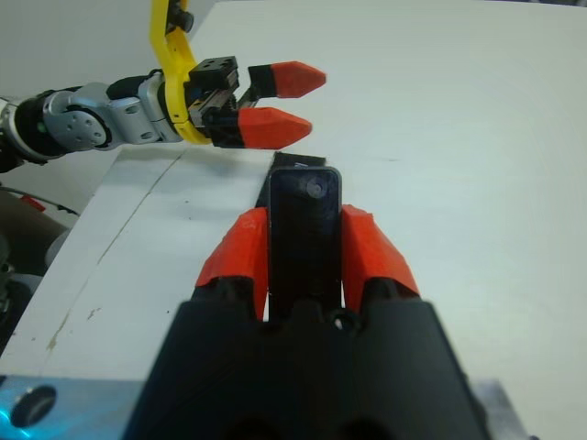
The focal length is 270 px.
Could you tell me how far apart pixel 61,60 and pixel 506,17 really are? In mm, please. About 928 mm apart.
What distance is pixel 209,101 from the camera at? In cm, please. 20.5 cm or so.
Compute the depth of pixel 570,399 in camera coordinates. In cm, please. Depth: 17.0 cm.
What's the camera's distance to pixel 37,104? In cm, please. Looks like 25.5 cm.
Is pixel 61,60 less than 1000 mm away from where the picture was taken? yes
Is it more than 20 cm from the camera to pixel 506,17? yes
